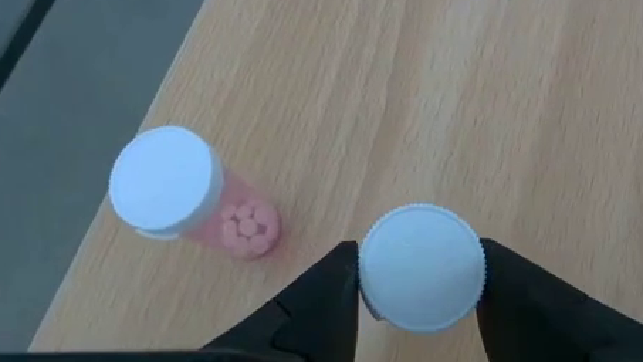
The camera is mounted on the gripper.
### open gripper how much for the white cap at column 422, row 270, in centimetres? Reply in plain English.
The width of the white cap at column 422, row 270 is 2.5 centimetres.

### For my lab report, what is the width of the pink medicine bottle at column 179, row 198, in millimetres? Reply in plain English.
The pink medicine bottle at column 179, row 198 has a width of 22 millimetres.

